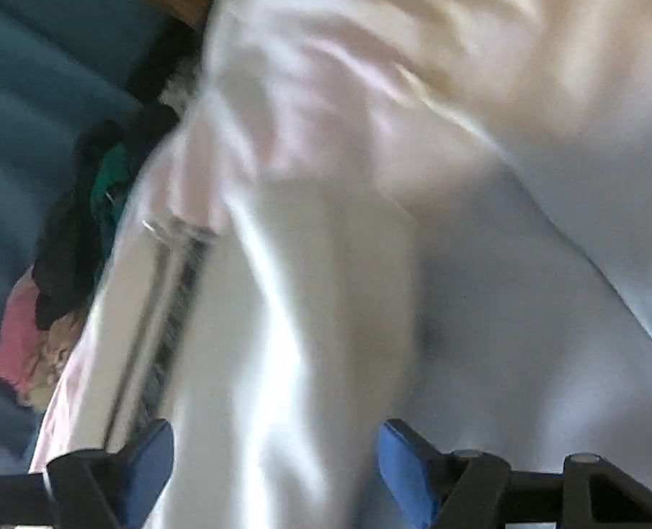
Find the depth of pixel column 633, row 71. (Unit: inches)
7.5
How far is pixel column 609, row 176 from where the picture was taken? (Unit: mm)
182
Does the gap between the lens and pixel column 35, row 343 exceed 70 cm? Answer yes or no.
Yes
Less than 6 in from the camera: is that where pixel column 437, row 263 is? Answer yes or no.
No
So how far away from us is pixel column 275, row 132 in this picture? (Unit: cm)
35.7
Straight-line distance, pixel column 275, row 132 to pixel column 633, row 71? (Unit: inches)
9.2
